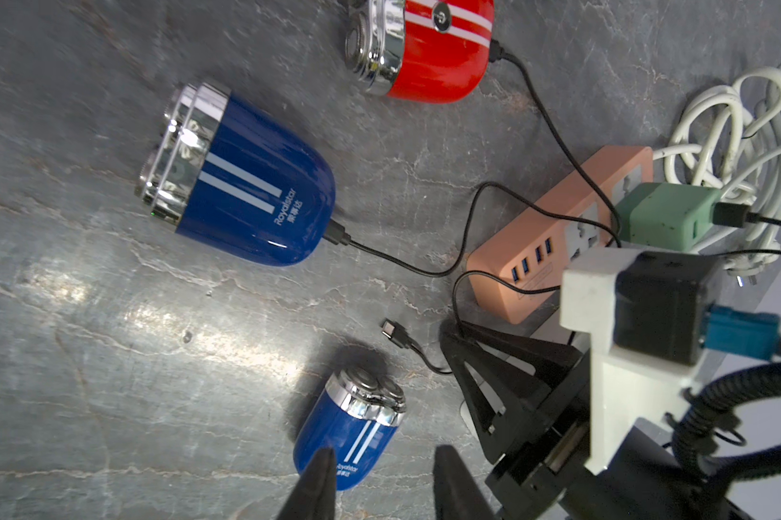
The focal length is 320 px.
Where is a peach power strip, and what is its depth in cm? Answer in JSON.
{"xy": [529, 253], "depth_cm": 20.9}
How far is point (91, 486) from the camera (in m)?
0.162
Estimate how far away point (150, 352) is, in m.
0.156
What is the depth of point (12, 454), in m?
0.144
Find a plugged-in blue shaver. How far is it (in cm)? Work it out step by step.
Position in the image: (236, 182)
Endpoints: (215, 247), (267, 116)
Apparent size = √((267 − 215)² + (247 − 116)²) = 141 px
Physical size ≈ 5.3 cm
Depth = focal length × physical size ÷ apparent size = 320 × 5.3 ÷ 141 = 12.0 cm
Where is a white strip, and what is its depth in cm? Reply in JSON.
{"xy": [213, 158], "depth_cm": 11.5}
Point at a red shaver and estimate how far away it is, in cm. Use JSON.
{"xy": [417, 44], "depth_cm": 13.6}
